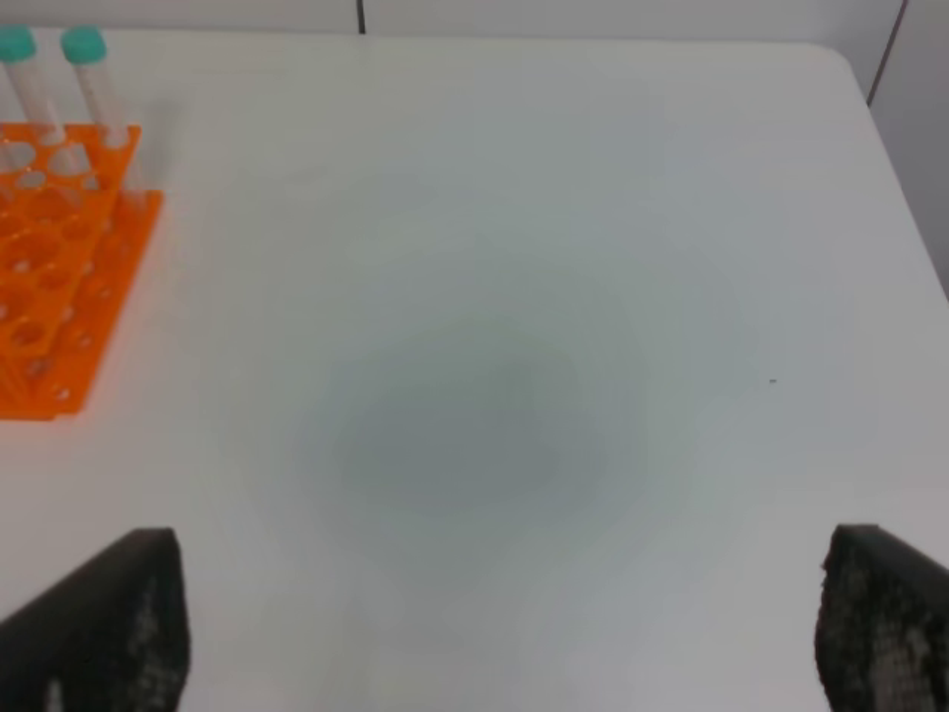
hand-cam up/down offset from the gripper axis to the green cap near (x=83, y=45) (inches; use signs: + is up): 1.6
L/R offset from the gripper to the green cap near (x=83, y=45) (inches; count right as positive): -7.3
